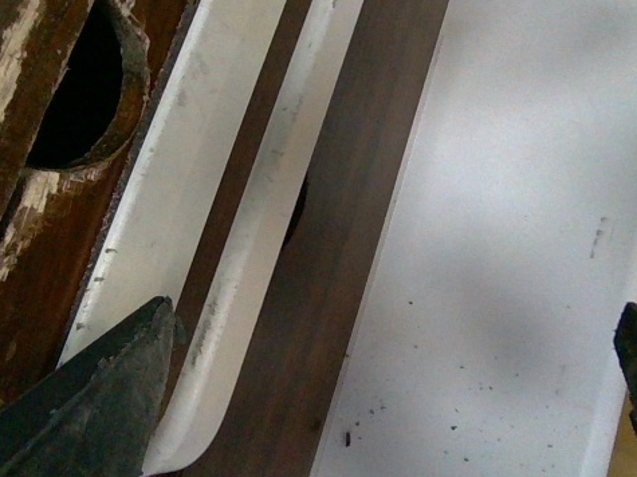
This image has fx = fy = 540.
- the handle near (271, 169) observed depth: 138 millimetres
- the spot at pixel (74, 370) range from camera: 79 millimetres
- the spot at pixel (378, 113) depth (from camera): 254 millimetres
- Euclidean distance the handle near (271, 169) to the spot at pixel (221, 383): 55 millimetres
- 3D distance between the spot at pixel (433, 193) and the spot at pixel (134, 81): 198 millimetres
- the spot at pixel (74, 370) to the spot at pixel (378, 113) dist: 202 millimetres
- depth at the spot at pixel (103, 156): 123 millimetres
